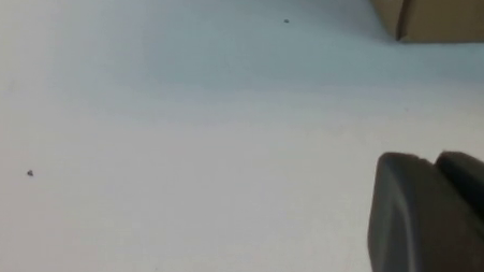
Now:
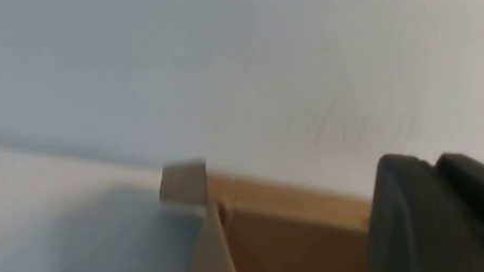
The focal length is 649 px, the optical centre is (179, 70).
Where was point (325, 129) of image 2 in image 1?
out of view
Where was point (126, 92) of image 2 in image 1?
out of view
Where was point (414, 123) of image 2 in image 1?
out of view
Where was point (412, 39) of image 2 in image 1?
out of view
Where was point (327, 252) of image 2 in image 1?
out of view
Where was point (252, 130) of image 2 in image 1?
out of view
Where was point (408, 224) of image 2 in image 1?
on the gripper
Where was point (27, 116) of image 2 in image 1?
out of view
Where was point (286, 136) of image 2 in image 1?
out of view
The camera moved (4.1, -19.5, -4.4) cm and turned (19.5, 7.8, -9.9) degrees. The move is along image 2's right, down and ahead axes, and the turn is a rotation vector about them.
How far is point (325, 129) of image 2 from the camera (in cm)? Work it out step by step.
Same point in image 1: out of view, so can't triangulate
Estimated depth: about 84.6 cm
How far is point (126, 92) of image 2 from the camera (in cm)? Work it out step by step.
Same point in image 1: out of view, so can't triangulate
Estimated depth: about 78.0 cm
